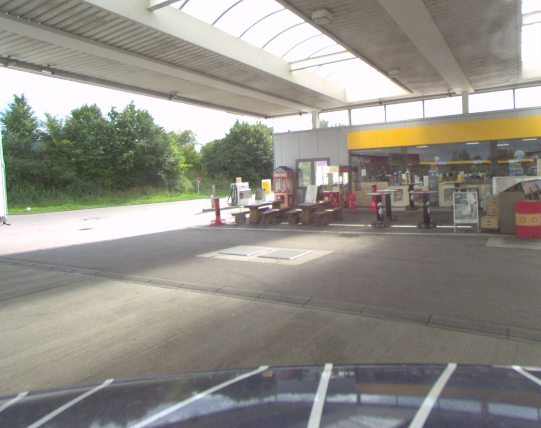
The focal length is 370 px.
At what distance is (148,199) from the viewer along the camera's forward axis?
108ft

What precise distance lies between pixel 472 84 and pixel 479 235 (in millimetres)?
6415

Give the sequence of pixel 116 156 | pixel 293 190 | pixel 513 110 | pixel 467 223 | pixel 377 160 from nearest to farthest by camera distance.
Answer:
1. pixel 467 223
2. pixel 513 110
3. pixel 293 190
4. pixel 377 160
5. pixel 116 156

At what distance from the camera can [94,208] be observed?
27.9 metres

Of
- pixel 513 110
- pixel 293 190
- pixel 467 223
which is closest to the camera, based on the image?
pixel 467 223

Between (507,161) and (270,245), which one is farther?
(507,161)

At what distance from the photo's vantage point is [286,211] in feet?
50.1

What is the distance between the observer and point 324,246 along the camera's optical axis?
31.5ft

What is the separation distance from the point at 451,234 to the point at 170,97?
11450 millimetres

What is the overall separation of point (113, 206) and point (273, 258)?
23608 millimetres

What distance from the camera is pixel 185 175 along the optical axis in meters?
39.7

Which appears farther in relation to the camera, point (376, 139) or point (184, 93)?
point (376, 139)

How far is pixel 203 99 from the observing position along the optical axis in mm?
15044

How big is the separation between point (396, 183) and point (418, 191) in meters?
1.16

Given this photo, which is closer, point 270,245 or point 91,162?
point 270,245

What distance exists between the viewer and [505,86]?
1250 centimetres

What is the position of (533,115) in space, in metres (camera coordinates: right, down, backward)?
(9.85, -3.65, -12.06)

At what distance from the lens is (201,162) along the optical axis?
41397 millimetres

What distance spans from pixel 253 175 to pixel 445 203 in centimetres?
3036

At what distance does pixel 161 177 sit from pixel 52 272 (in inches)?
1152

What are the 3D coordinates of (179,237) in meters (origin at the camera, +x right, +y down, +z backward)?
(-3.01, 0.75, -13.40)

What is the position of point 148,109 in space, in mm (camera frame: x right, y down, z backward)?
(-11305, -9963, -36232)

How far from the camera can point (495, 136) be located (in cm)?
1286
